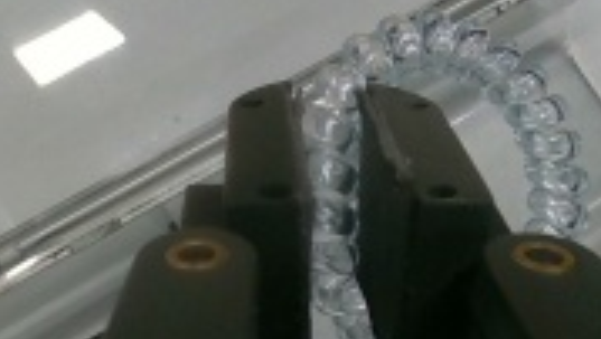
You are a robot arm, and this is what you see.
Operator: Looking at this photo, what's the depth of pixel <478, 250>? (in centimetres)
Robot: 8.7 cm.
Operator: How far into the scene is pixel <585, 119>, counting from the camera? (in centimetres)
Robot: 19.6 cm.
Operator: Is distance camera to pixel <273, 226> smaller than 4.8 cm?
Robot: No.
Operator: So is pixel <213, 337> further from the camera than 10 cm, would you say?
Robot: No.
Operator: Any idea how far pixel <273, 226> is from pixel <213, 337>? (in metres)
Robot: 0.023 m.
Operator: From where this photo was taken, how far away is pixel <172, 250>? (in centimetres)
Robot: 8.1 cm.
